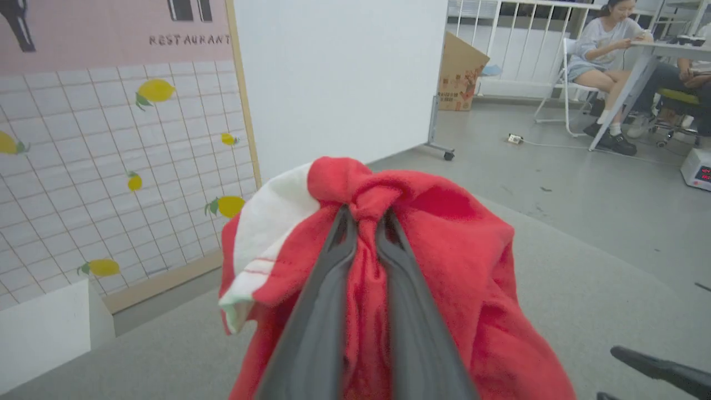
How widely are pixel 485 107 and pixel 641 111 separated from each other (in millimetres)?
1218

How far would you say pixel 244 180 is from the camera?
813 mm

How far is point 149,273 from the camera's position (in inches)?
29.02

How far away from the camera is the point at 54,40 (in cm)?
46.2

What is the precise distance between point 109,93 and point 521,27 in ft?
11.24

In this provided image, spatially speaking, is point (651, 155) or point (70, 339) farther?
point (651, 155)

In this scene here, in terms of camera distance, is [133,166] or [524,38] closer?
[133,166]

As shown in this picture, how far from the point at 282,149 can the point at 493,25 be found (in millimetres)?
2880

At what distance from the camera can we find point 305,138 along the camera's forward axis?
1.10 metres

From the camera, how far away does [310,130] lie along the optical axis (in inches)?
43.22

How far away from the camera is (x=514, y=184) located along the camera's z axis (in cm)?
144.7

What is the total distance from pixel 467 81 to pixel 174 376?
2.80 metres

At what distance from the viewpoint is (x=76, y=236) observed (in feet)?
1.95

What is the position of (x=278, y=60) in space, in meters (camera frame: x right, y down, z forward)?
(-0.248, -0.433, 0.905)

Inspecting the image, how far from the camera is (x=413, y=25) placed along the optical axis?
1233 millimetres

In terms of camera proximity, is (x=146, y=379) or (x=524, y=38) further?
(x=524, y=38)

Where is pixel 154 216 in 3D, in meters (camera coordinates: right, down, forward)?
(-0.511, 0.069, 0.689)
